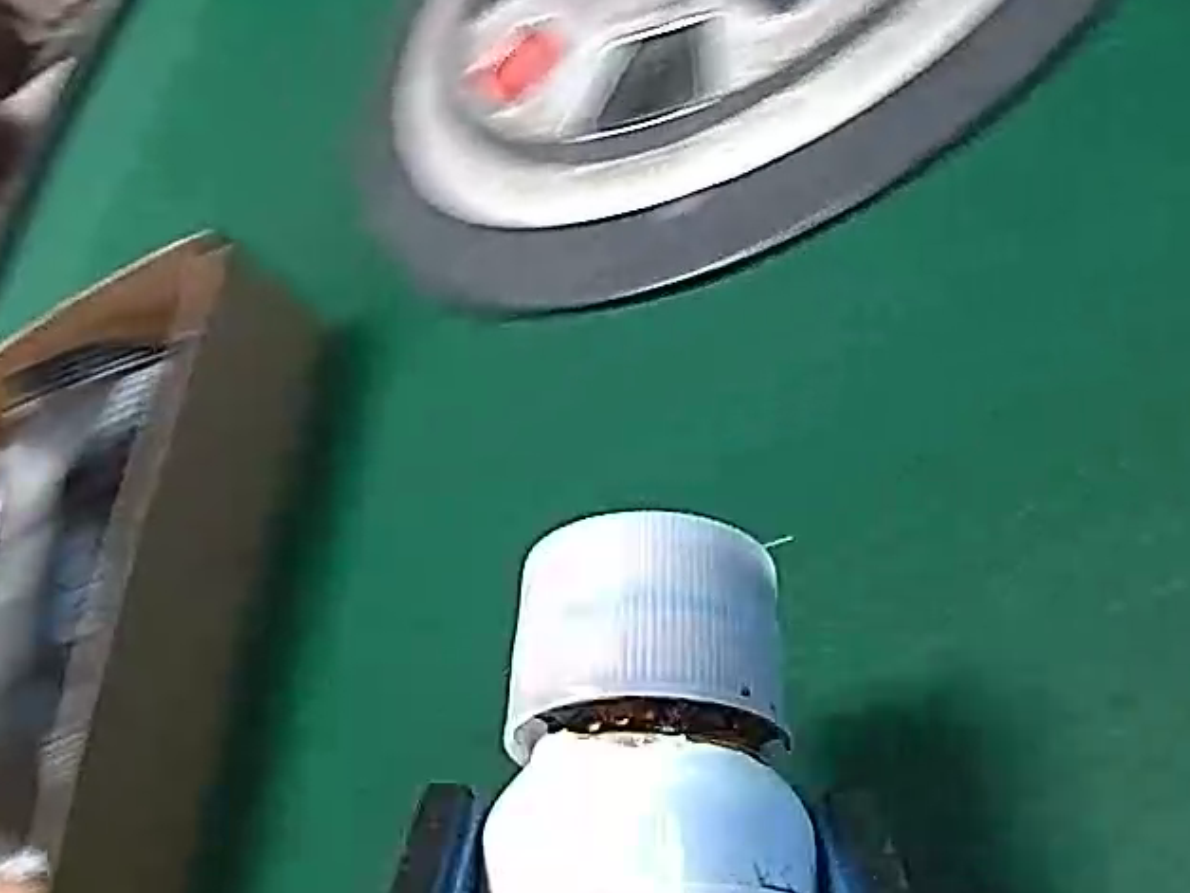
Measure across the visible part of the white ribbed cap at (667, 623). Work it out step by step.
Physical size ≈ 2.6 cm
Edge pixels: (513, 645), (776, 608)
Size in the image = √((776 − 513)² + (645 − 608)²) = 266 px
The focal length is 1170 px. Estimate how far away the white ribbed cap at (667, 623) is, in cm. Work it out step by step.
Distance from the camera = focal length × physical size / size in the image = 1170 × 2.6 / 266 = 11.4 cm
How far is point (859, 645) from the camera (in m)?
0.15
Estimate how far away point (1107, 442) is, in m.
0.14
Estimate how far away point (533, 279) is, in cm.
22.7
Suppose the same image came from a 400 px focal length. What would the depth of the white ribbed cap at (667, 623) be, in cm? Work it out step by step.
Distance from the camera = focal length × physical size / size in the image = 400 × 2.6 / 266 = 3.9 cm
